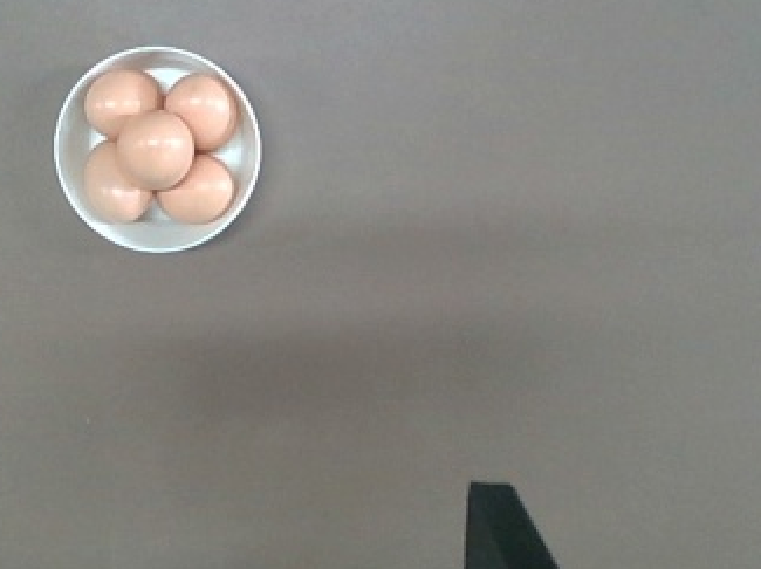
To center on the round white bowl at (158,62), the arm must translate left.
Moving straight along its axis, the tool tip reaches the level of the round white bowl at (158,62) after 39 centimetres.
